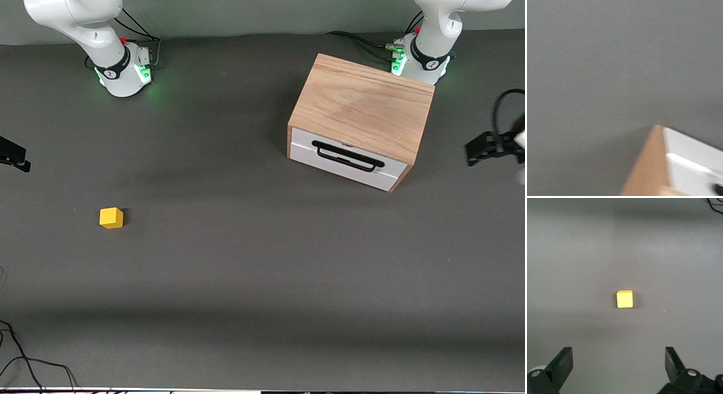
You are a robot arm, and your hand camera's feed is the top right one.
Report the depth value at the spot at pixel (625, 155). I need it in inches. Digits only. 23.8
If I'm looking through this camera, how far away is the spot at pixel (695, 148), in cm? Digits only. 54.0
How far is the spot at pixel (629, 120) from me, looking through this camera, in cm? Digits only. 58.9
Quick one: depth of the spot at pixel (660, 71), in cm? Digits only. 56.8
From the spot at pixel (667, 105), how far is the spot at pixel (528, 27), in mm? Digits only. 231
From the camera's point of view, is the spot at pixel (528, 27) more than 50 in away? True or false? false
